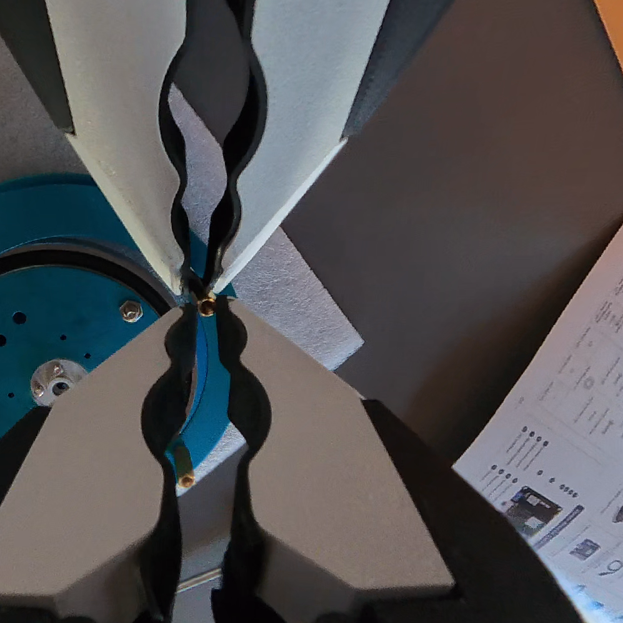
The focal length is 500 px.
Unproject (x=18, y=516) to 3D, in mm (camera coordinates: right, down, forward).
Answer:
(-43, 30, 64)

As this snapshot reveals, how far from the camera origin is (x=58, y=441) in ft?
0.26

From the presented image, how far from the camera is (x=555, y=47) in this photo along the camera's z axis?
22.3cm

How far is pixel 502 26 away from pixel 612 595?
33.0cm

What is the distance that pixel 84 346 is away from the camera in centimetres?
15.6

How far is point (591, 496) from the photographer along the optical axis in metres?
0.30

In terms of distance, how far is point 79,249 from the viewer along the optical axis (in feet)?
0.49

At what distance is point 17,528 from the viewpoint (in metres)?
0.06

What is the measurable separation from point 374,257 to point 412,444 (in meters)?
0.14

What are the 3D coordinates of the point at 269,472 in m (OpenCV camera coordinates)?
(-0.008, 0.027, 0.079)

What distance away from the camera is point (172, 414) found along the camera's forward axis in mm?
101

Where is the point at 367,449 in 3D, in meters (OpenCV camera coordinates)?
(0.008, 0.024, 0.087)

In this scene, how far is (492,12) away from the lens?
20.8 centimetres

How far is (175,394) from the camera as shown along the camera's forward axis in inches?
4.05
